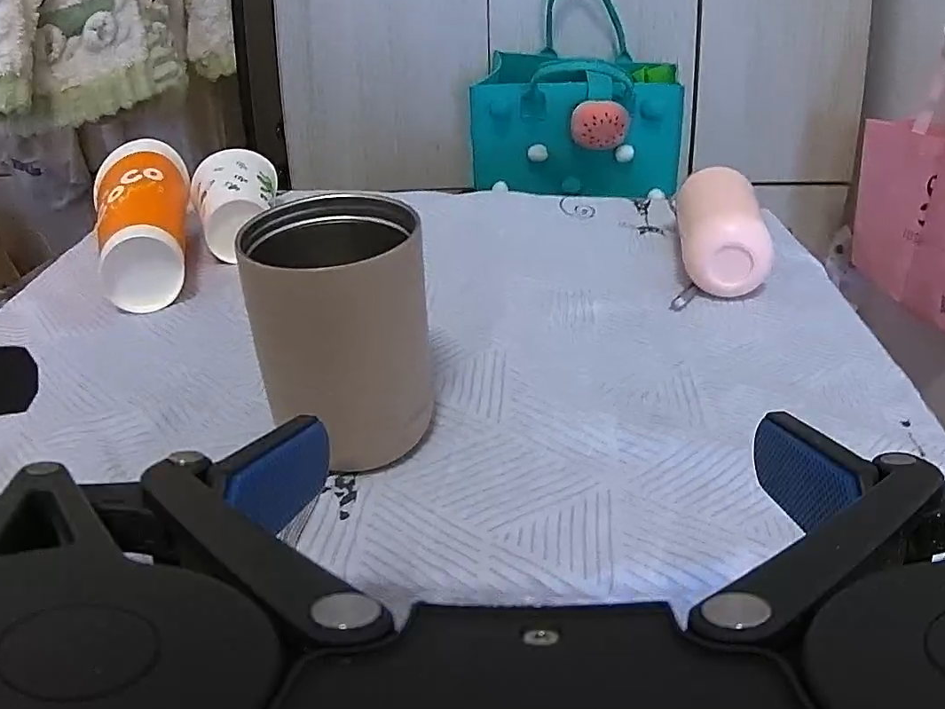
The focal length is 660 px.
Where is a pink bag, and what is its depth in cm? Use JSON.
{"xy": [931, 183], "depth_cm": 83.2}
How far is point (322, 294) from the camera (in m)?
0.223
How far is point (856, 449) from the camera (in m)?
0.281
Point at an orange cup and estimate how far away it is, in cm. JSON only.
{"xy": [142, 183], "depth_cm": 39.9}
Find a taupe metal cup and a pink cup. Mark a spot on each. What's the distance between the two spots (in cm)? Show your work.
Taupe metal cup: pixel (344, 243), depth ≈ 26.9 cm
Pink cup: pixel (728, 251), depth ≈ 39.7 cm
Gap in the image plane ≈ 19.9 cm
Depth gap = 39.7 - 26.9 = 12.8 cm
Straight-line distance = √(gap in the image plane² + depth gap²) = √(19.9² + 12.8²) = 23.7 cm
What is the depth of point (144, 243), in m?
0.359
